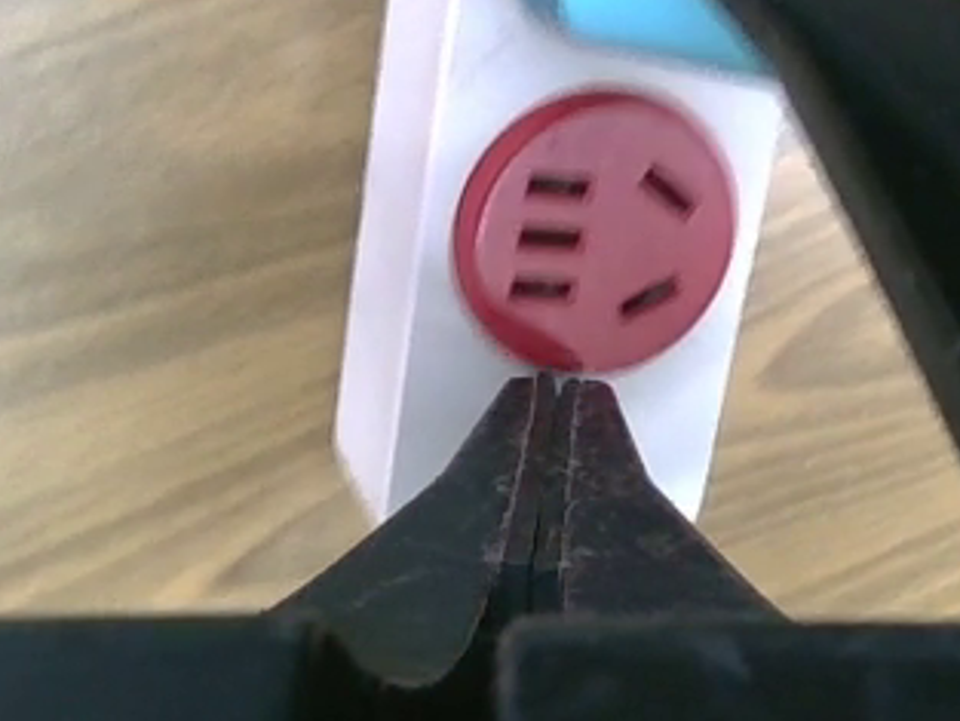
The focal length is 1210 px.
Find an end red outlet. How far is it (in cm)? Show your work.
Position in the image: (599, 207)
Edge pixels: (455, 231), (734, 231)
Size in pixels = 734 − 455 = 279 px
Physical size ≈ 3.4 cm
Distance from the camera = focal length × physical size ÷ size in pixels = 1210 × 3.4 ÷ 279 = 14.7 cm
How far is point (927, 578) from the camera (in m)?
0.22
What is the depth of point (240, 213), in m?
0.16
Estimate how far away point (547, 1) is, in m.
0.12
